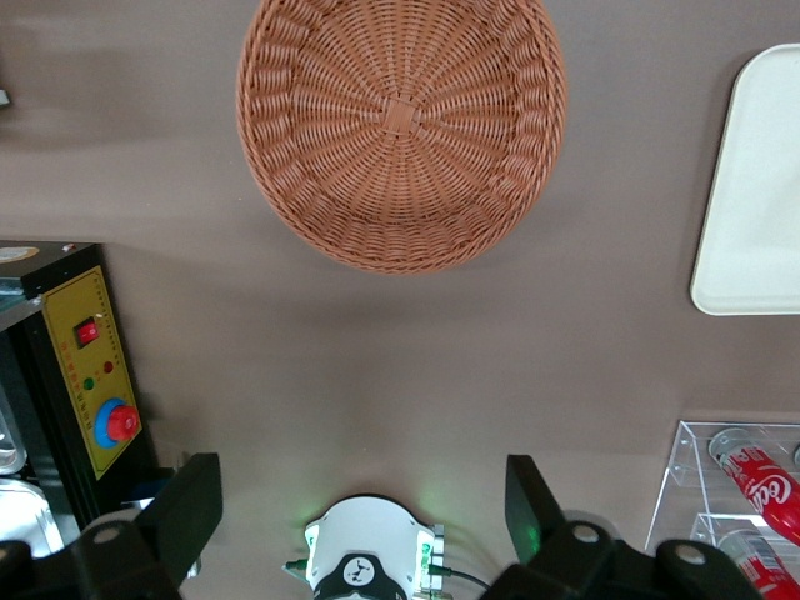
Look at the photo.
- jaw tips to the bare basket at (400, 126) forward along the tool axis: 342 millimetres.
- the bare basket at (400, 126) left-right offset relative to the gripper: Right: 11 millimetres.
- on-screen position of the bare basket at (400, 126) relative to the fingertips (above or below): Above.
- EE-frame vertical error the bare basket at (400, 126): Up: 174 millimetres.
